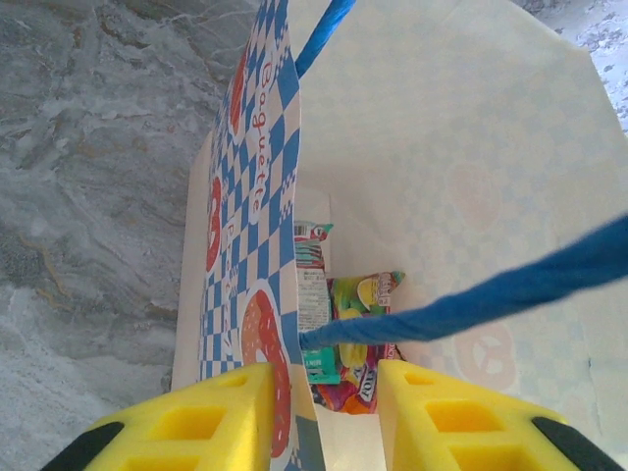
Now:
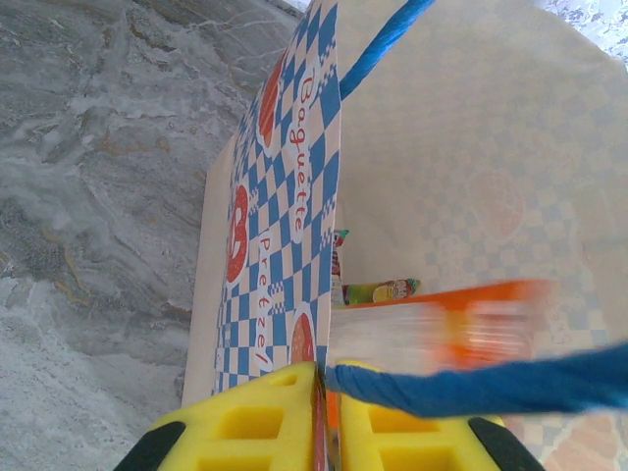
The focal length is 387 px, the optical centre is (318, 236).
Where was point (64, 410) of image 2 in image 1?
[51, 414]
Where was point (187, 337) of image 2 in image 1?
[173, 336]
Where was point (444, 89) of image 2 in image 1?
[412, 81]
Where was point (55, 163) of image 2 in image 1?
[30, 168]
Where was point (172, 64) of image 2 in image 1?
[146, 61]
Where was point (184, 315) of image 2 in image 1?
[169, 315]
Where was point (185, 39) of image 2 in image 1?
[159, 35]
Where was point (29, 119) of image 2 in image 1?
[1, 125]
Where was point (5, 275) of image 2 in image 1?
out of view
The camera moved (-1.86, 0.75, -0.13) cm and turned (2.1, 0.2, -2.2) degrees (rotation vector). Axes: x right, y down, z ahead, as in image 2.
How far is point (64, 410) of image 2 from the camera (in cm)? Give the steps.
Same point in image 1: (51, 414)
Lens distortion: small
With the camera's turn undone = (51, 414) rotated by (-2.1, -0.2, 2.2) degrees = (37, 421)
Parallax in x = 37 - 64 = -27 px
Pixels from centre = 37 - 318 = -281 px
Depth = (focal length * move right - pixels from centre * move ahead) / parallax = (387 * (-1.86) - (-281) * (-0.13)) / (-27) = (-719.82 - 36.53) / (-27) = -756.35 / (-27) = 28.0 cm
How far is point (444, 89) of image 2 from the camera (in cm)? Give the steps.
Same point in image 1: (412, 81)
Lens distortion: small
With the camera's turn undone = (412, 81) rotated by (-2.1, -0.2, 2.2) degrees = (415, 101)
Parallax in x = 415 - 444 = -29 px
Pixels from centre = 415 - 318 = 97 px
Depth = (focal length * move right - pixels from centre * move ahead) / parallax = (387 * (-1.86) - 97 * (-0.13)) / (-29) = (-719.82 - (-12.61)) / (-29) = -707.21 / (-29) = 24.4 cm
